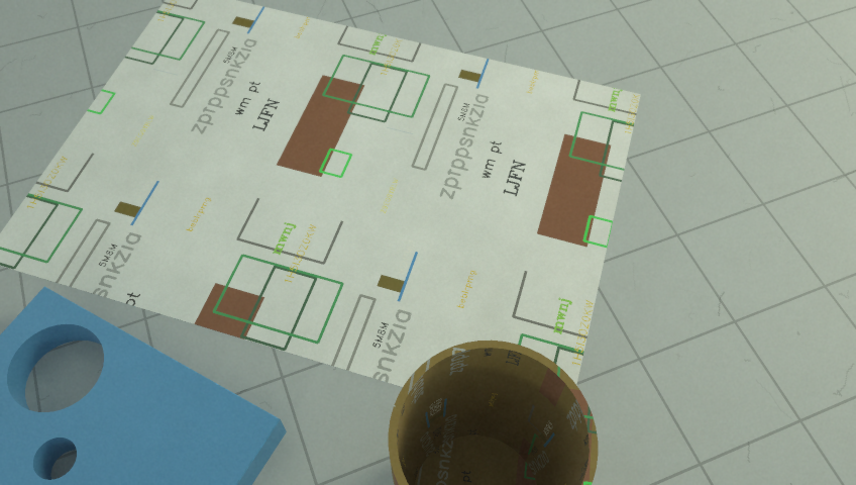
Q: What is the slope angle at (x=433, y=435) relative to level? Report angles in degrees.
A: 84 degrees
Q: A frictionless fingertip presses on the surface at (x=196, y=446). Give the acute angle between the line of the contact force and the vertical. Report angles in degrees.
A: 0 degrees
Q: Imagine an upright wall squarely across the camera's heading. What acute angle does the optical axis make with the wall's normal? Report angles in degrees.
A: 59 degrees
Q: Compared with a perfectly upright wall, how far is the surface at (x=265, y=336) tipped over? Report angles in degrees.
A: 90 degrees
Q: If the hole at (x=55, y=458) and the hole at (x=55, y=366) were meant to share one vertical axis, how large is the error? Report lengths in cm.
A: 4 cm
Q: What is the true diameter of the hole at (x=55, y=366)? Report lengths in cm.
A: 4 cm
